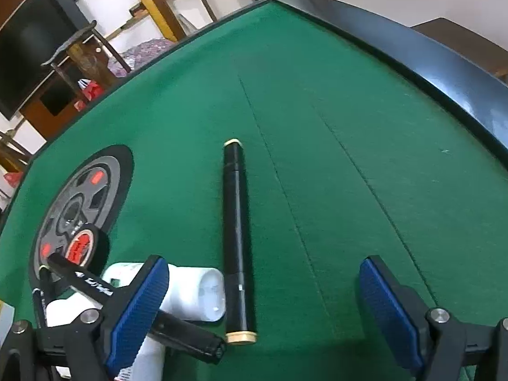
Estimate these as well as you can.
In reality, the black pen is 1.6 centimetres wide.
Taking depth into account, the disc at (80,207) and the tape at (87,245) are 10.7 centimetres apart.
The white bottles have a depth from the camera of 12.0 centimetres.
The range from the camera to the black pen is 15.0 centimetres.
